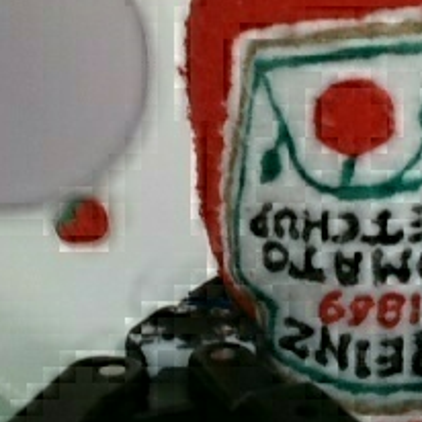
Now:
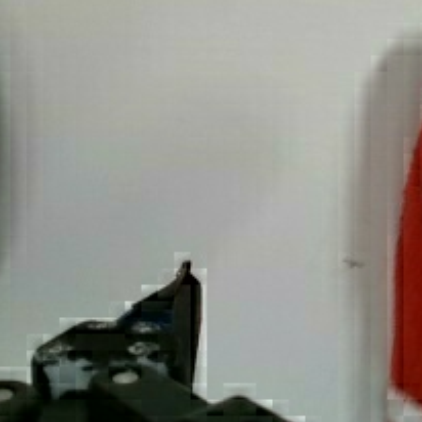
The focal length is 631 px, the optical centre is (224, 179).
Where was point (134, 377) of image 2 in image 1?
on the gripper
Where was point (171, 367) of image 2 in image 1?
on the gripper
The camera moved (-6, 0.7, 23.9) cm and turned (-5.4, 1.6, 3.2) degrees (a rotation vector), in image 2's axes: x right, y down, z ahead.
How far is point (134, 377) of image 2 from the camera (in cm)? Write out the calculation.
Same point in image 1: it moves with the camera, so can't triangulate
Depth ≈ 10.0 cm
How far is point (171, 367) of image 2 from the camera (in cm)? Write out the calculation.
Same point in image 1: it moves with the camera, so can't triangulate
Depth ≈ 11.2 cm
